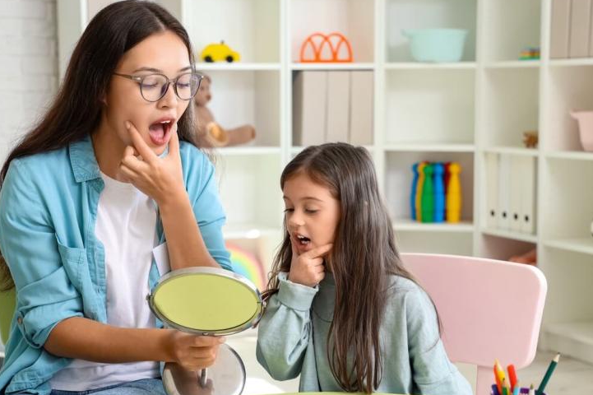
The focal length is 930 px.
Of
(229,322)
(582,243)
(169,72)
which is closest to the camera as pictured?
(229,322)

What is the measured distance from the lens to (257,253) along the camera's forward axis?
412 centimetres

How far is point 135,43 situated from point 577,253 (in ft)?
8.79

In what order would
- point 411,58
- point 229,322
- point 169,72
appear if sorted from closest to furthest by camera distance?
point 229,322 < point 169,72 < point 411,58

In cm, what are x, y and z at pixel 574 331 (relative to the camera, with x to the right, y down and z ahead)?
(109, 52, 366)

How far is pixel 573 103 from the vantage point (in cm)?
366

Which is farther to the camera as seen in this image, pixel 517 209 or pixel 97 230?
pixel 517 209

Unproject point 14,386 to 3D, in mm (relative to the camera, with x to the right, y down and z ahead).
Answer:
(-460, 308, 1522)

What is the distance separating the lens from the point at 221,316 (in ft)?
4.07

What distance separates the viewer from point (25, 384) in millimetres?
1523

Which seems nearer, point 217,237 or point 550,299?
point 217,237

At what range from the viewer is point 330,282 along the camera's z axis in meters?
1.55

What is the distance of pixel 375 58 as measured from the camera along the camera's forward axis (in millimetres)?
3971

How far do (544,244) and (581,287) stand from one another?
310mm

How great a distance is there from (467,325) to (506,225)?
2304 mm

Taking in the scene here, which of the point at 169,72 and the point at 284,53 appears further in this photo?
the point at 284,53

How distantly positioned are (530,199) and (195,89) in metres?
2.42

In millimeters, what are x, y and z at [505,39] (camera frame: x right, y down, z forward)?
(883, -666, 3928)

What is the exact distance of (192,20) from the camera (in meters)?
3.88

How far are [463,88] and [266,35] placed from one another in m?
0.94

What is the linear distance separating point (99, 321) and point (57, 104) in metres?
0.38

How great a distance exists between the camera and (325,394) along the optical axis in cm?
134

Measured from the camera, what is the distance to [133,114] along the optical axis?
1.54m
